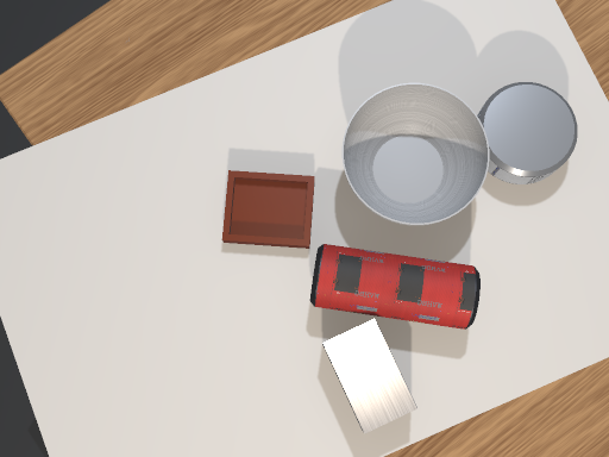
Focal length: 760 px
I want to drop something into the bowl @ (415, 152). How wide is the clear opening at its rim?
12 cm

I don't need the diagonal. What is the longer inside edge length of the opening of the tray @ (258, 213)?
6 cm

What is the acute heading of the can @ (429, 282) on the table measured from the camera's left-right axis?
9°

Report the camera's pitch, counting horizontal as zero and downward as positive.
80°

